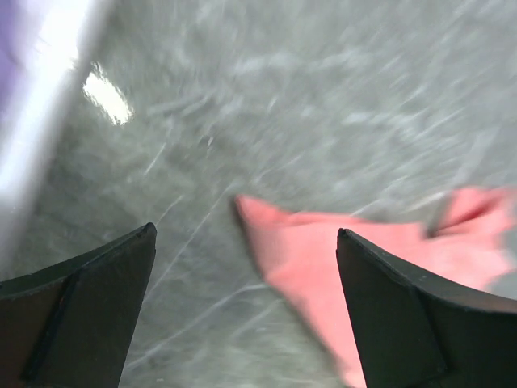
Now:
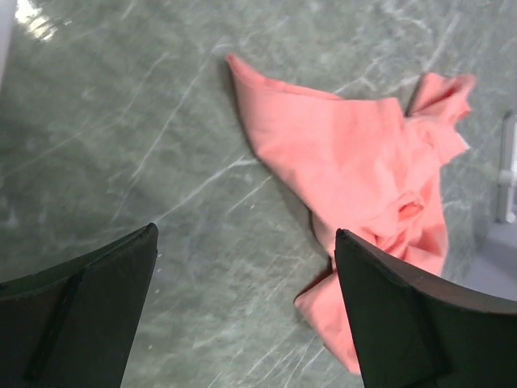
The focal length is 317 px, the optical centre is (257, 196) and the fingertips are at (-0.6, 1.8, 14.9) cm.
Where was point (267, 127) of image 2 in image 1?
[276, 255]
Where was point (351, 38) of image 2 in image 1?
[368, 165]
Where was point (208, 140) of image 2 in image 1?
[216, 268]
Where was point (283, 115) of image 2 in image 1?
[292, 245]
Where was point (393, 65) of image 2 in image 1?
[417, 183]
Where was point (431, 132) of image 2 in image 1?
[464, 252]
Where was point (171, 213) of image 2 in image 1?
[175, 338]
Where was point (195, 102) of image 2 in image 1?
[206, 235]
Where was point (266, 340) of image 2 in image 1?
out of view
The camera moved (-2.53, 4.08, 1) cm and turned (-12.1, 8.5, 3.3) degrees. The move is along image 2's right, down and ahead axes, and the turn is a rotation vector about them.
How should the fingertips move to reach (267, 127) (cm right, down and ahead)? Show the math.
Match in image 1: (276, 255)
Lens distortion: small
Corrected for the turn = (276, 255) rotated by (12.1, -8.5, -3.3) degrees = (230, 188)
Shift in y = 188 − 127 = 61 px
Pixels from centre = 188 − 196 = -8 px
Depth = (focal length × move down − pixels from centre × move ahead) ÷ shift = (317 × 4.08 − (-8) × 1) ÷ 61 = (1293.36 − (-8)) ÷ 61 = 1301.36 ÷ 61 = 21.3 cm
Right of the camera = (x − centre x) × depth ÷ focal length = (267 − 257) × 21.3 ÷ 317 = 0.7 cm
Down from the camera = (y − centre y) × depth ÷ focal length = (127 − 196) × 21.3 ÷ 317 = -4.6 cm
Offset = (right, down, depth) − fingertips = (0.7, -4.6, 21.3) − (-0.6, 1.8, 14.9) = (1.3, -6.4, 6.4) cm
Is that point where the fingertips would close? no
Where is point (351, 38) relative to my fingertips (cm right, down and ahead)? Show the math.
Match in image 1: (368, 165)
Lens distortion: small
Corrected for the turn = (368, 165) rotated by (12.1, -8.5, -3.3) degrees = (317, 92)
Shift in y = 92 − 38 = 54 px
Pixels from centre = 92 − 196 = -104 px
Depth = (focal length × move down − pixels from centre × move ahead) ÷ shift = (317 × 4.08 − (-104) × 1) ÷ 54 = (1293.36 − (-104)) ÷ 54 = 1397.36 ÷ 54 = 25.9 cm
Right of the camera = (x − centre x) × depth ÷ focal length = (351 − 257) × 25.9 ÷ 317 = 7.7 cm
Down from the camera = (y − centre y) × depth ÷ focal length = (38 − 196) × 25.9 ÷ 317 = -12.9 cm
Offset = (right, down, depth) − fingertips = (7.7, -12.9, 25.9) − (-0.6, 1.8, 14.9) = (8.3, -14.7, 11.0) cm
Is that point where the fingertips would close? no
